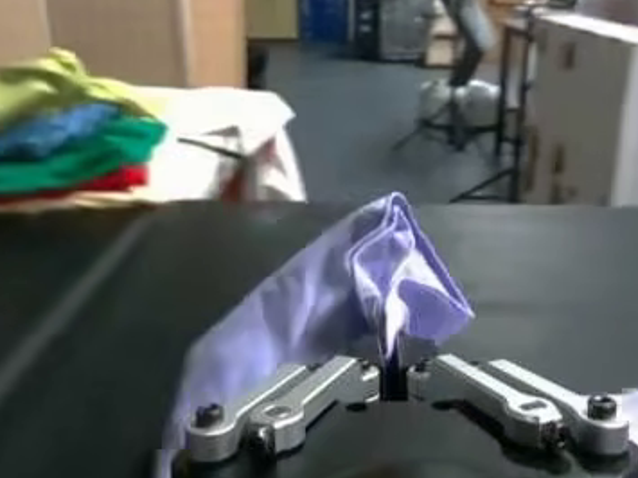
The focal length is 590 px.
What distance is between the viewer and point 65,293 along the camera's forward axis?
37.6 centimetres

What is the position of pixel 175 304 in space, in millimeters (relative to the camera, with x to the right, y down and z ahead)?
(-91, 42, 390)

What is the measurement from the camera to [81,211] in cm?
46.4

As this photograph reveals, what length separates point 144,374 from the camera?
33.2cm

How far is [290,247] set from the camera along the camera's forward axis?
48.2cm

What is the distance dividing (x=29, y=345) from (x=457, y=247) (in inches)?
14.28

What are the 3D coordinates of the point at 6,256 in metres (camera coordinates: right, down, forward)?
(-0.200, 0.011, 0.395)

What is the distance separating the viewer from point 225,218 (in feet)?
1.649

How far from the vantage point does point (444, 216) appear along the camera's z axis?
60.0 cm

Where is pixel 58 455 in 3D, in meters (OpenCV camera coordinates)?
(-0.116, 0.097, 0.278)

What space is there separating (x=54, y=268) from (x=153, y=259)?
0.063m

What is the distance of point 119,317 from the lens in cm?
36.8

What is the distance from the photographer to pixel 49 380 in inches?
12.39

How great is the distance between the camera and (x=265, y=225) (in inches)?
19.86
